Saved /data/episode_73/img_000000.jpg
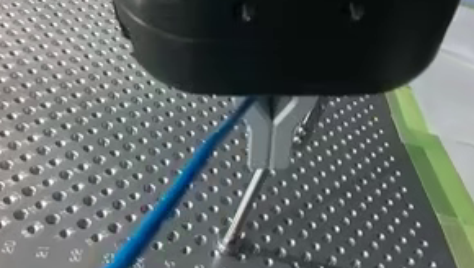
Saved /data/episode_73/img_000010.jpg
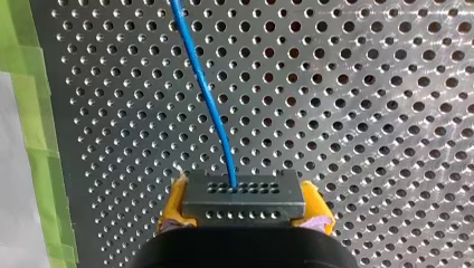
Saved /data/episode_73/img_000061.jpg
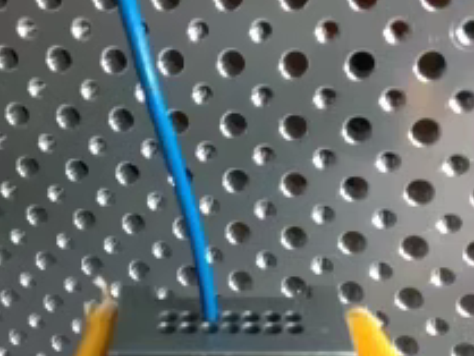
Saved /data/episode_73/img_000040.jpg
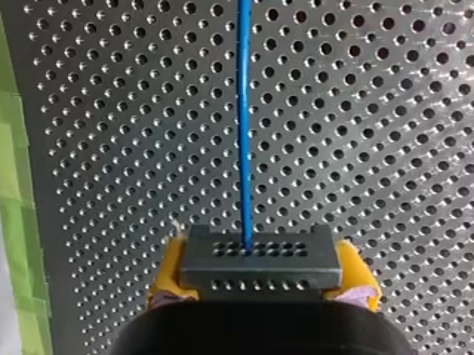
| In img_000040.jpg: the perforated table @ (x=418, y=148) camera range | 341 mm |
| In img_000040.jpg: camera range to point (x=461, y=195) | 350 mm |
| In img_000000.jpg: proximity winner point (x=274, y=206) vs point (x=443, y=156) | point (x=274, y=206) |
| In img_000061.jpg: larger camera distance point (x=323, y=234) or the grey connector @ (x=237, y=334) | point (x=323, y=234) |
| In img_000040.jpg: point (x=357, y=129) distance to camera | 344 mm |
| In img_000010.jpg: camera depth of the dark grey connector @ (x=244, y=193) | 112 mm |
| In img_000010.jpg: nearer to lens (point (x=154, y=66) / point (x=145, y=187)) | point (x=154, y=66) |
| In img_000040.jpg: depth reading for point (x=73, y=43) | 360 mm |
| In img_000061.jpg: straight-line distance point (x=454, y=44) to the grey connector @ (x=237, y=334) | 127 mm |
